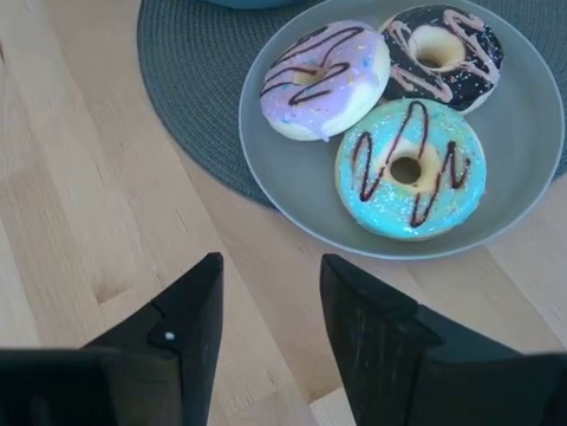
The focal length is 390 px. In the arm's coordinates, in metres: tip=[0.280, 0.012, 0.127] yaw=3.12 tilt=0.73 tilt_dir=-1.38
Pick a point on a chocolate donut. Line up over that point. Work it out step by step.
Chocolate donut: at (444, 46)
Spot straight below the gripper: (299, 321)
Offset right in the picture ≈ 0.102 m
Offset up in the picture ≈ 0.165 m
Picture right, in the arm's axes = (cos(yaw), sin(yaw)) = (cos(3.12), sin(3.12)) = (-1.000, 0.022)
Picture up, in the arm's axes = (-sin(yaw), cos(yaw)) = (-0.022, -1.000)
Move = offset right * picture right + offset up * picture up = 0.102 * (-1.000, 0.022) + 0.165 * (-0.022, -1.000) = (-0.106, -0.163) m
Goal = tip + move = (0.280, 0.012) + (-0.106, -0.163) = (0.174, -0.151) m
Length of the move = sqrt((-0.106)^2 + (-0.163)^2) = 0.194 m
Lined up before moving (within 0.02 m)? 0.194 >= 0.02, so no
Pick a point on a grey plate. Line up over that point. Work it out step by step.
Grey plate: at (517, 120)
Spot straight below the gripper: (299, 321)
Offset right in the picture ≈ 0.143 m
Offset up in the picture ≈ 0.119 m
Picture right, in the arm's axes = (cos(yaw), sin(yaw)) = (cos(3.12), sin(3.12)) = (-1.000, 0.022)
Picture up, in the arm's axes = (-sin(yaw), cos(yaw)) = (-0.022, -1.000)
Move = offset right * picture right + offset up * picture up = 0.143 * (-1.000, 0.022) + 0.119 * (-0.022, -1.000) = (-0.146, -0.116) m
Goal = tip + move = (0.280, 0.012) + (-0.146, -0.116) = (0.134, -0.104) m
Length of the move = sqrt((-0.146)^2 + (-0.116)^2) = 0.186 m
Lined up before moving (within 0.02 m)? 0.186 >= 0.02, so no
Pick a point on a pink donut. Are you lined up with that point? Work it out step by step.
Pink donut: at (326, 78)
Spot straight below the gripper: (299, 321)
Offset right in the picture ≈ 0.024 m
Offset up in the picture ≈ 0.131 m
Picture right, in the arm's axes = (cos(yaw), sin(yaw)) = (cos(3.12), sin(3.12)) = (-1.000, 0.022)
Picture up, in the arm's axes = (-sin(yaw), cos(yaw)) = (-0.022, -1.000)
Move = offset right * picture right + offset up * picture up = 0.024 * (-1.000, 0.022) + 0.131 * (-0.022, -1.000) = (-0.027, -0.130) m
Goal = tip + move = (0.280, 0.012) + (-0.027, -0.130) = (0.253, -0.118) m
Length of the move = sqrt((-0.027)^2 + (-0.130)^2) = 0.133 m
Lined up (within 0.02 m)? 0.133 >= 0.02, so no
